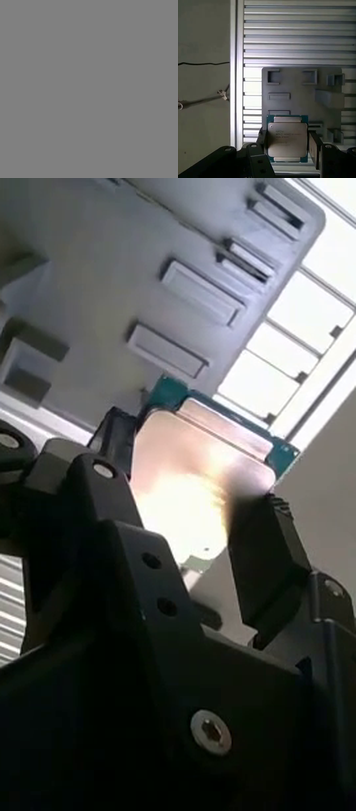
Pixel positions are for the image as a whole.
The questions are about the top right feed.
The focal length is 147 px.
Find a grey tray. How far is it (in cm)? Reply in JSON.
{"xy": [301, 83], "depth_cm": 39.7}
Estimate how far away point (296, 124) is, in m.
0.157
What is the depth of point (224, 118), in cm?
124.7
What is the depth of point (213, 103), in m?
1.242
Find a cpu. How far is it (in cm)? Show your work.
Position in the image: (287, 137)
Opposite edges: (287, 115), (287, 161)
Span in the image = 161 − 115 = 46 px
Actual span ≈ 5.0 cm
Distance = focal length × actual span ÷ span in the image = 147 × 5.0 ÷ 46 = 16.0 cm
